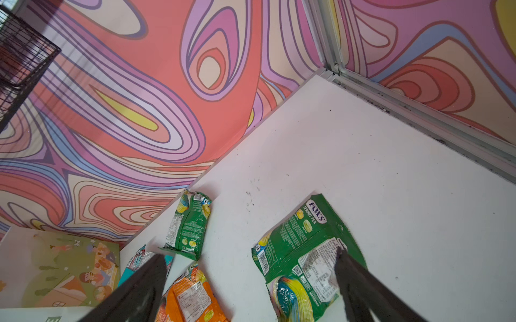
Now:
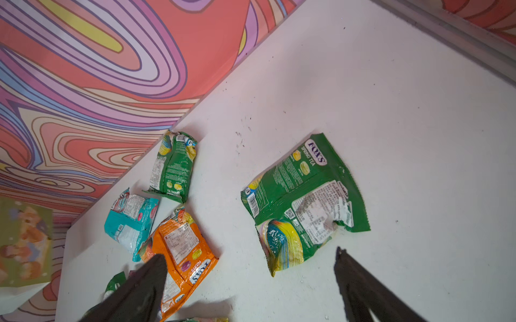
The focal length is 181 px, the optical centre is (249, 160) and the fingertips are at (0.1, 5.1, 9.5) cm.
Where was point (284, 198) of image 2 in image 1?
[291, 254]
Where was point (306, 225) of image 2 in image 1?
[313, 282]
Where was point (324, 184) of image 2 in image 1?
[325, 241]
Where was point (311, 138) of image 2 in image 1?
[311, 198]
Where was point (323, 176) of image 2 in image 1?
[324, 233]
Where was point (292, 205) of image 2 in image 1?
[298, 262]
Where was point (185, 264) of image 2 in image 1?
out of view
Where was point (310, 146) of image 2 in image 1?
[311, 206]
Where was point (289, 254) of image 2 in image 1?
[299, 314]
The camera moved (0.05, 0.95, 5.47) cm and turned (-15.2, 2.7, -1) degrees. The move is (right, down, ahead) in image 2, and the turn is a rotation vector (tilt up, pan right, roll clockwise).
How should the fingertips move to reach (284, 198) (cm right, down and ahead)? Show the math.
Same point in image 1: (291, 254)
Lens distortion: small
Corrected for the turn = (291, 254) rotated by (15.2, -2.7, 1) degrees = (278, 199)
Shift in x = 278 - 284 = -6 px, too small to triangulate
Depth by eye ≈ 25.5 cm
Right of the camera ≈ 5.0 cm
Down from the camera ≈ 4.9 cm
From the fingertips = (right, down, depth) - fingertips = (5.0, 4.9, 25.5) - (0.1, 5.1, 9.5) = (4.9, -0.2, 16.0) cm
Between the fingers? no
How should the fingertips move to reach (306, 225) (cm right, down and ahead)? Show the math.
Same point in image 1: (313, 282)
Lens distortion: small
Corrected for the turn = (313, 282) rotated by (15.2, -2.7, 1) degrees = (295, 221)
Shift in x = 295 - 306 = -11 px
Pixels from centre = 295 - 249 = 46 px
Depth = (focal length · move right - pixels from centre · move ahead) / shift = (181 · 0.05 - 46 · 5.47) / (-11) = (9.05 - 251.62) / (-11) = -242.57 / (-11) = 22.1 cm
Right of the camera ≈ 7.0 cm
Down from the camera ≈ 7.4 cm
From the fingertips = (right, down, depth) - fingertips = (7.0, 7.4, 22.1) - (0.1, 5.1, 9.5) = (6.9, 2.3, 12.6) cm
Between the fingers? no
